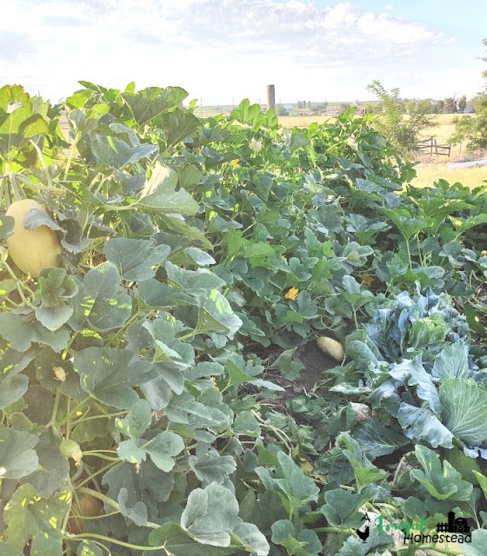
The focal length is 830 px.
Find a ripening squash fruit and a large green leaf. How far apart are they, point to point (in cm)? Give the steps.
Ripening squash fruit: pixel (31, 241), depth ≈ 205.9 cm
Large green leaf: pixel (219, 519), depth ≈ 214.4 cm
Offset across the image ≈ 85.0 cm
Depth offset = 214.4 - 205.9 = 8.5 cm
Straight-line distance = sqrt(offset across the image^2 + depth offset^2) = sqrt(85.0^2 + 8.5^2) = 85.4 cm
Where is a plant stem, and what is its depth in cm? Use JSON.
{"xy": [116, 542], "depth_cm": 208.4}
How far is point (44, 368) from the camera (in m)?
2.047
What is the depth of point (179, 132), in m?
2.819
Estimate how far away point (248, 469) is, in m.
3.054
